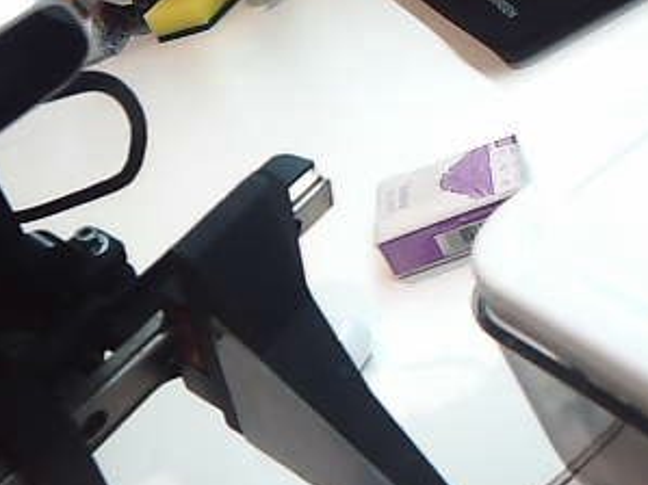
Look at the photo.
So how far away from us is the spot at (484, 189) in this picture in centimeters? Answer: 44.4 cm
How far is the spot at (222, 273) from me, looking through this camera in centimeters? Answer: 18.4 cm
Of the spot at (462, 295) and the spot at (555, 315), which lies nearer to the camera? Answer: The spot at (555, 315)
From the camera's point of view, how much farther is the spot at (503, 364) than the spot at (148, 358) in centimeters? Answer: 18.4 cm
